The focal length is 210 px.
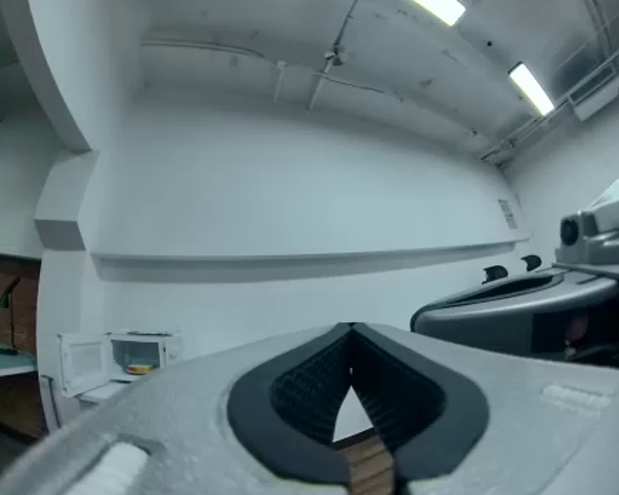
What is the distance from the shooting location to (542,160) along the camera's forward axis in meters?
2.107

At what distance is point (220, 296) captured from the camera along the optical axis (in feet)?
4.853

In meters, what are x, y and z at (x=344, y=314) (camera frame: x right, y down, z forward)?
(0.258, 0.527, 1.647)

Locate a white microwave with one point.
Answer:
(116,358)

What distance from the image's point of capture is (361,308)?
1.693 m

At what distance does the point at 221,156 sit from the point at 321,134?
0.959 m

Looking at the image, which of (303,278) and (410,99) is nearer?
(303,278)

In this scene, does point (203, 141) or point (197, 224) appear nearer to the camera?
point (197, 224)

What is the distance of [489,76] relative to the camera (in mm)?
1457

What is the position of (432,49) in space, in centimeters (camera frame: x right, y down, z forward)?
(115.5, -201.0, 139.8)

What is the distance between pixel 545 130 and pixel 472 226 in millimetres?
2406

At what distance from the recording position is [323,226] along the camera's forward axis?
1660mm

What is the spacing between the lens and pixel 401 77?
1.768m

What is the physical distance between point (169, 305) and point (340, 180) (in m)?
1.627

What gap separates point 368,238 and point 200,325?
4.566 feet

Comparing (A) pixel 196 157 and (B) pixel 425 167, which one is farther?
(B) pixel 425 167

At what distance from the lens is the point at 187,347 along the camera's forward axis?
132.9cm

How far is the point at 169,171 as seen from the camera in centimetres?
145.4
